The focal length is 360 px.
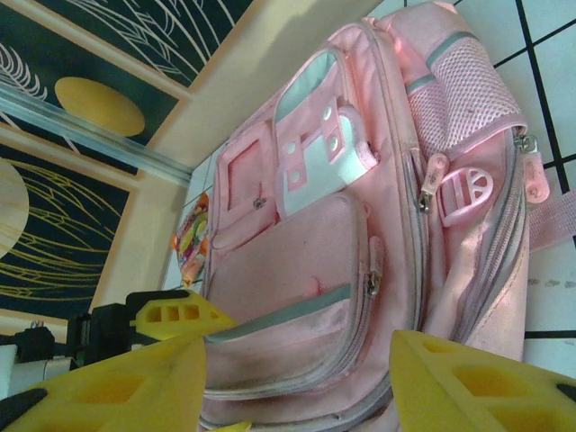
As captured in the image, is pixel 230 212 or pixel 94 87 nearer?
pixel 230 212

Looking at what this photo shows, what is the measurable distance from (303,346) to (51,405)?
7.52 inches

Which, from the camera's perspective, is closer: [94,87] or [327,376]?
[327,376]

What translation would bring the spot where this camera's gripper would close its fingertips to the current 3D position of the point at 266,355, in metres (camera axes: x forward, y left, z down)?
(0.167, 0.017, 0.066)

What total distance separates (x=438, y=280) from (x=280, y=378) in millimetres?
120

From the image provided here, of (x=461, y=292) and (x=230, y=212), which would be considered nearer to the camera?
(x=461, y=292)

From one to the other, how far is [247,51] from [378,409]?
546 mm

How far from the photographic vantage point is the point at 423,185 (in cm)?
23.4

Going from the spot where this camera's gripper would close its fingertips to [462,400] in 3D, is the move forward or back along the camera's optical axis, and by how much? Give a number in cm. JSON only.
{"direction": "back", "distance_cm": 3.4}

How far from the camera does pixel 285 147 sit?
37.1cm

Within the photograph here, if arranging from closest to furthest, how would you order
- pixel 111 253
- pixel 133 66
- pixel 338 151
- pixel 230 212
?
pixel 338 151, pixel 230 212, pixel 133 66, pixel 111 253

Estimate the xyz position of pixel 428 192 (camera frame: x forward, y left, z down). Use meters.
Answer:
(0.232, -0.093, -0.018)

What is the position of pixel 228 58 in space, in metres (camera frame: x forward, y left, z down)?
(0.591, 0.099, -0.270)

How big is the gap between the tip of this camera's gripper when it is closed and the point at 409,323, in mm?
135

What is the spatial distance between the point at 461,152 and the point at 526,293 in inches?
3.77

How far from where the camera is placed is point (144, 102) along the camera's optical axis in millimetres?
718

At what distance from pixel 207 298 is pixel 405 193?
0.251 m

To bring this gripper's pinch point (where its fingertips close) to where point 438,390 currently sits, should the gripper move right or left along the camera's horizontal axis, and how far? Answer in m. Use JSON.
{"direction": "right", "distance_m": 0.025}

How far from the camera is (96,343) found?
0.215 metres

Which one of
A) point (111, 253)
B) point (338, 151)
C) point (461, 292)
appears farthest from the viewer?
point (111, 253)

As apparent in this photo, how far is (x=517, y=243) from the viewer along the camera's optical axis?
189 millimetres

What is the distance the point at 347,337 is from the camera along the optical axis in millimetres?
212

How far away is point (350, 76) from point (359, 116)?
0.179ft

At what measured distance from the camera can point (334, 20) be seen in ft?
1.649

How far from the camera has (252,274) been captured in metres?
0.331

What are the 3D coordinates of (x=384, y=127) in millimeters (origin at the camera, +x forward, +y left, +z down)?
(278, -76, -72)

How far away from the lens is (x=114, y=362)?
0.074 metres
